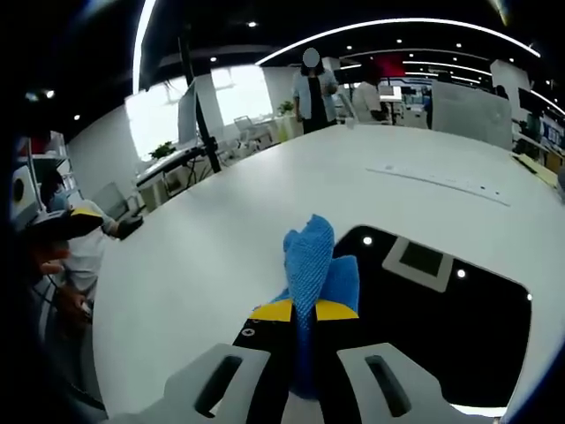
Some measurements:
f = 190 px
Query: From where this photo was taken, how far away is the point at column 326, row 239, in cm?
Result: 12.6 centimetres.
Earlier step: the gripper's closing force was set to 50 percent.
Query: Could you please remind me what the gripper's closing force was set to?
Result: 50 percent
Query: The white table at column 221, row 230 and the blue cleaning cloth at column 313, row 252: distance, in cm?
Result: 19.1 centimetres.
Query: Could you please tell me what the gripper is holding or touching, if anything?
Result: The gripper is holding a crumpled blue cloth.
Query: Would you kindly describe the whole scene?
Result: A gripper is working over a large white table in a bright office or lab, with a blue cloth between its fingers and a flat black item beneath. In the background there are people, desks and office equipment. Large windows and long strip lights brighten the room under a dark ceiling.
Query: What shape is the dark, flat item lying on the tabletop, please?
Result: It is roughly rectangular with rounded corners.
Query: Find the depth of the point at column 355, row 109. [cm]
Result: 152.0 centimetres.
Query: is the blue cleaning cloth at column 313, row 252 further away than 5.6 centimetres from cam
Result: Yes.
